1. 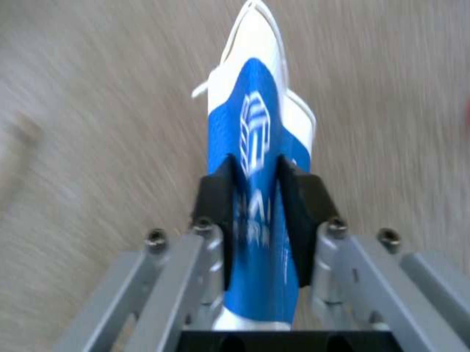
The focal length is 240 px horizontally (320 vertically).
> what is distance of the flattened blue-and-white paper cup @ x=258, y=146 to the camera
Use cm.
11.9
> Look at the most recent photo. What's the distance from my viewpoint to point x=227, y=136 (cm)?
13.4
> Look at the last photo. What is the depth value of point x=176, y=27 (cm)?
28.4
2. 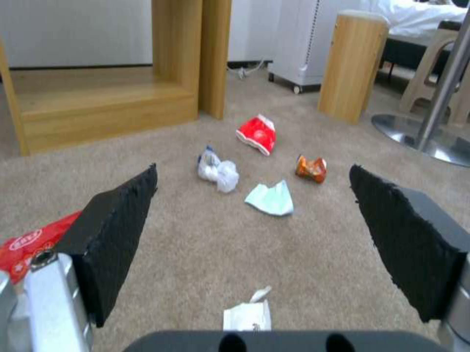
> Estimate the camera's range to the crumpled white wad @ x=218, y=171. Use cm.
65.8
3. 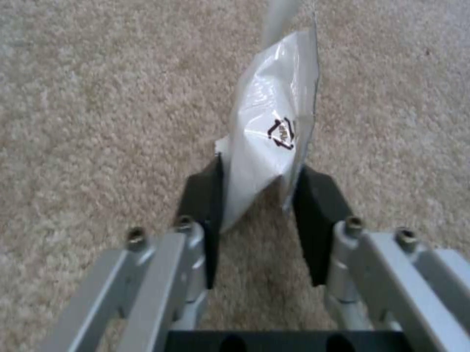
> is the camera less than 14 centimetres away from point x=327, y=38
Nope.
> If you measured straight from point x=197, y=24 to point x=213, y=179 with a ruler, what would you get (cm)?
12.4
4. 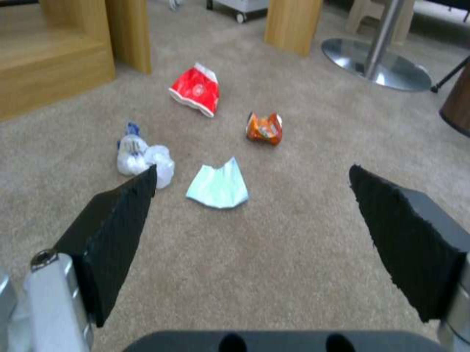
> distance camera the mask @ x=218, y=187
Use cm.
49.8
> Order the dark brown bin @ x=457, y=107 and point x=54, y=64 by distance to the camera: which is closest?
point x=54, y=64
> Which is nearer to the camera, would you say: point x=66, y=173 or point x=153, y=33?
point x=66, y=173
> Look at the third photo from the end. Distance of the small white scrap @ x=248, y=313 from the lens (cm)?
39.9
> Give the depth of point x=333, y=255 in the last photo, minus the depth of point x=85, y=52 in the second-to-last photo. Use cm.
29.2
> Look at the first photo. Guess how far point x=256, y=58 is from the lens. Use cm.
12.4
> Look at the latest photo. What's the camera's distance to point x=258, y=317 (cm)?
36.1
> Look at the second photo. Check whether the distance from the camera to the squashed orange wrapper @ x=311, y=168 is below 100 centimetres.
Yep.
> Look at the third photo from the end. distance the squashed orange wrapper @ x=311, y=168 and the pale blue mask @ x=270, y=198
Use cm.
19.4
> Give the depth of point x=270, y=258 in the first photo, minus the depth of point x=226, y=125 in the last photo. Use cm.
-55.8
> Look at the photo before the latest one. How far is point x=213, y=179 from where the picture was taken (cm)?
10.1
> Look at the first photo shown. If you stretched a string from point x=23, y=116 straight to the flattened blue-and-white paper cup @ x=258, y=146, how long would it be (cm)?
28.0
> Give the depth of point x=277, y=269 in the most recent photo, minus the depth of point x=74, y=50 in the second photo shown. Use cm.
-73.2
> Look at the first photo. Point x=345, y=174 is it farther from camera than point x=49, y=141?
Nope.
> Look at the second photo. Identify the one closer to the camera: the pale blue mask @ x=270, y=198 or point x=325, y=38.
pale blue mask @ x=270, y=198
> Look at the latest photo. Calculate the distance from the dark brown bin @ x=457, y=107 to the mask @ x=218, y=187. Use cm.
95.1
